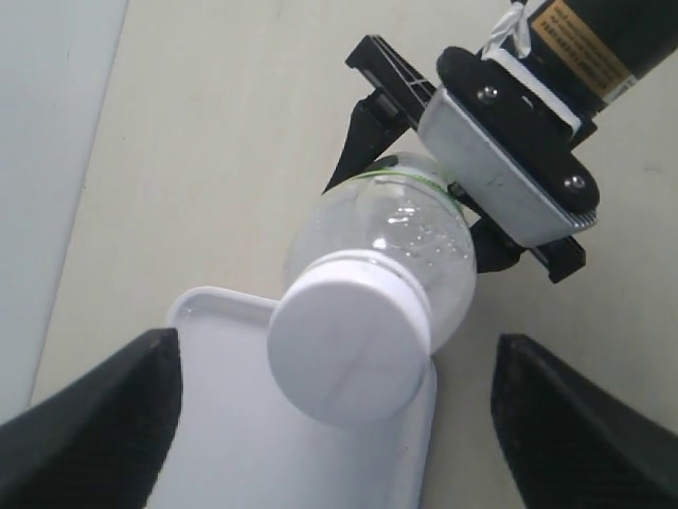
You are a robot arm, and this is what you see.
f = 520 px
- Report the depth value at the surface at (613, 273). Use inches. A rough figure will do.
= 12
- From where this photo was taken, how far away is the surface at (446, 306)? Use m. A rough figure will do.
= 0.16
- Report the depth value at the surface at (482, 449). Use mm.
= 316
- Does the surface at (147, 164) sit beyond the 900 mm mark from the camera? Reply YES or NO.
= NO
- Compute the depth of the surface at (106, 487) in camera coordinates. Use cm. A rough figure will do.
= 9
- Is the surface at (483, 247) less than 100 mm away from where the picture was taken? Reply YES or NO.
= NO
